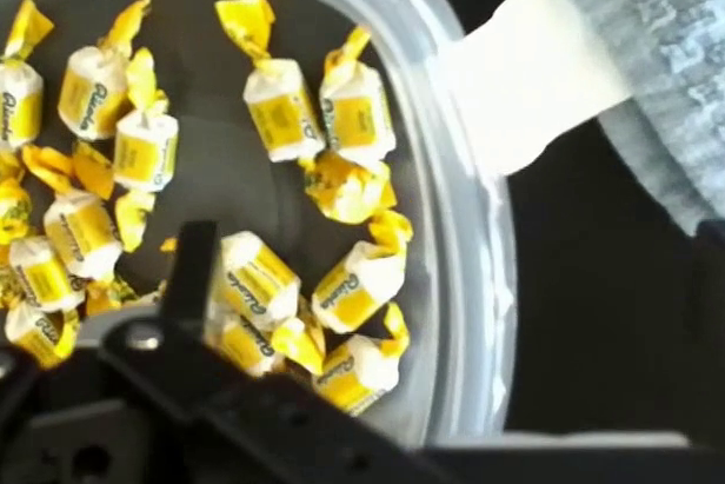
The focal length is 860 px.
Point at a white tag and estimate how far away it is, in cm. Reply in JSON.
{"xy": [534, 75], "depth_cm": 20.3}
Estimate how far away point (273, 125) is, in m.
0.214
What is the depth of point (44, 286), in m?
0.247
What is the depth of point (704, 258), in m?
0.155
